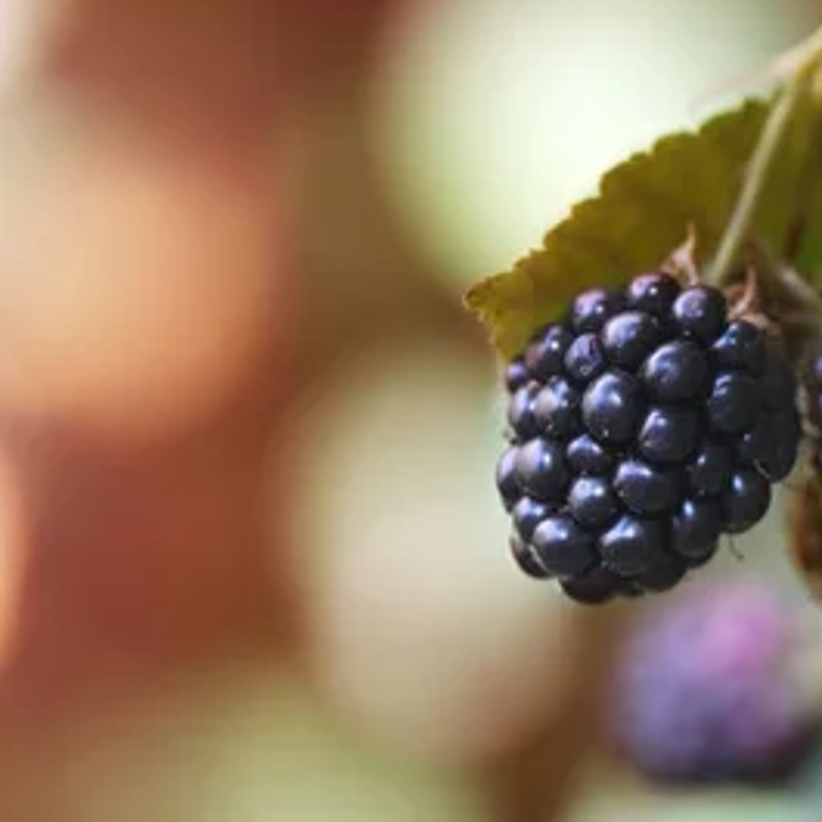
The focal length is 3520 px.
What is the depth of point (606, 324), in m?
0.220
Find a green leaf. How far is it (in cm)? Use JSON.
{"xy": [702, 187], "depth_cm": 22.9}
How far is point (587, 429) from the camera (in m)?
0.221
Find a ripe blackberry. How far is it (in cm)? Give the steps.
Position in the image: (643, 435)
Endpoints: (547, 575), (733, 308)
Size in pixels = sqrt((733 - 547)**2 + (575 - 308)**2) = 325 px
True size ~ 2.0 cm
Depth = focal length * true size / size in pixels = 3520 * 2.0 / 325 = 21.7 cm
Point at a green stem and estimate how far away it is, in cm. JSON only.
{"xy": [820, 66], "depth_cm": 23.6}
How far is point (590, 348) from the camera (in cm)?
22.0
